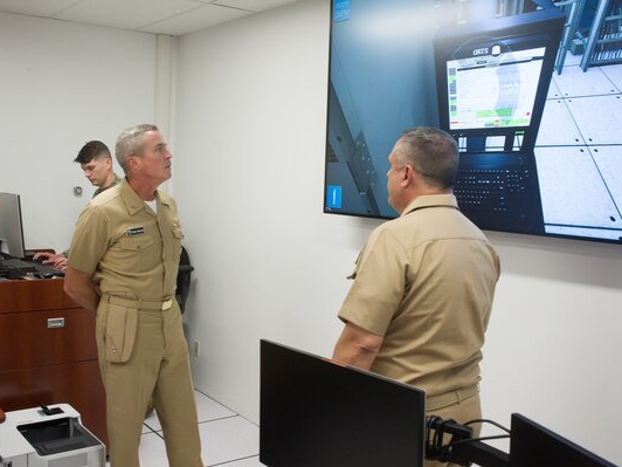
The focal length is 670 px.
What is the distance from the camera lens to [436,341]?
5.82 feet

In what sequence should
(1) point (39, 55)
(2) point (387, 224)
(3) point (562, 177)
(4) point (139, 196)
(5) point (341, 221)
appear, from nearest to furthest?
(2) point (387, 224), (3) point (562, 177), (4) point (139, 196), (5) point (341, 221), (1) point (39, 55)

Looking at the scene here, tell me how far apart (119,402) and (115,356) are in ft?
0.67

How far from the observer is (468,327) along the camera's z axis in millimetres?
1807

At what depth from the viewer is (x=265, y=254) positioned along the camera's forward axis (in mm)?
4128

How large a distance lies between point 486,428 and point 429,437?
1581mm

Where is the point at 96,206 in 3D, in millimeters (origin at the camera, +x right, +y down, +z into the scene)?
(-886, -111, 2753)

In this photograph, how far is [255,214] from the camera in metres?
4.21

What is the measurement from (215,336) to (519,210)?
262cm

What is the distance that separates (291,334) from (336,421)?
265 centimetres

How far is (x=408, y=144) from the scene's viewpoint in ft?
6.20

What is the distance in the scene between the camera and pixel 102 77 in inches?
190

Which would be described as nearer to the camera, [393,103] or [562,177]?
[562,177]

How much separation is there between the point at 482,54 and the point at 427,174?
3.19ft

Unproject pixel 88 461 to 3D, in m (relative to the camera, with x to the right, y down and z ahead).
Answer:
(-0.91, 0.93, 2.73)

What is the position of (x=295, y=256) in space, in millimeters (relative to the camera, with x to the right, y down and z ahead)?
(-92, 136, 3897)

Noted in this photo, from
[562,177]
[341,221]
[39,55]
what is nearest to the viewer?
[562,177]

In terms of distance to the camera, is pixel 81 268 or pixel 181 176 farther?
pixel 181 176

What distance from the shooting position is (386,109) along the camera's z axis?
3.07 meters

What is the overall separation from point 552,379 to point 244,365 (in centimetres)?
221

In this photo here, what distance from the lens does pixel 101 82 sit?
483cm

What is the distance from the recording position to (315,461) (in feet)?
4.40

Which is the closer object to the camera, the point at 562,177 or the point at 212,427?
the point at 562,177
